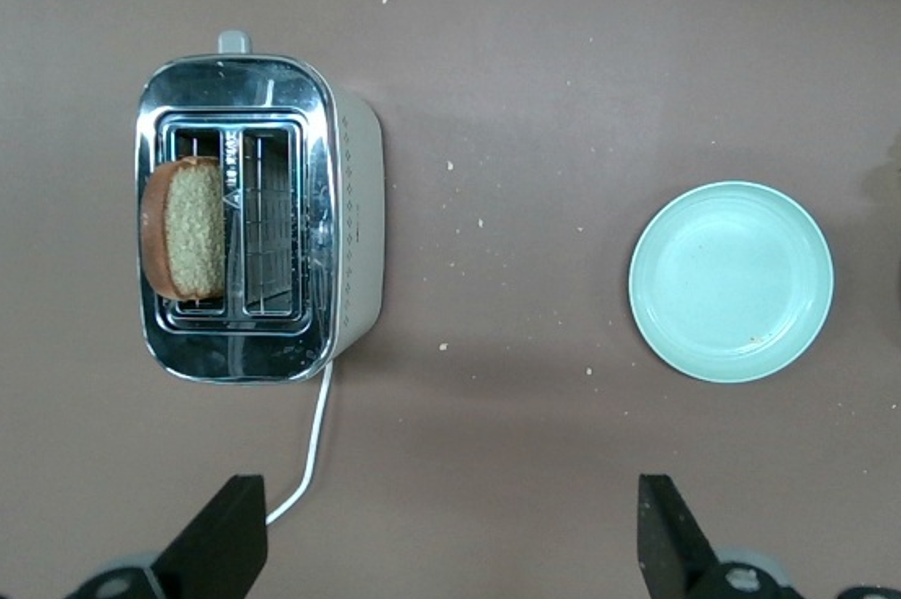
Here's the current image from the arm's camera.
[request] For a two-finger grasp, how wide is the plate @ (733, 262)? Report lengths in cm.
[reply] around 19.8 cm
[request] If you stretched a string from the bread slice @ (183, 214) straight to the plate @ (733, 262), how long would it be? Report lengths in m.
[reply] around 0.497 m
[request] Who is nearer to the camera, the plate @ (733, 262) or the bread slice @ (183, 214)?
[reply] the bread slice
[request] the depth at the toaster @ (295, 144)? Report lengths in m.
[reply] around 0.462 m
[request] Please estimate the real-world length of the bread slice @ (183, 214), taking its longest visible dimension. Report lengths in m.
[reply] around 0.101 m
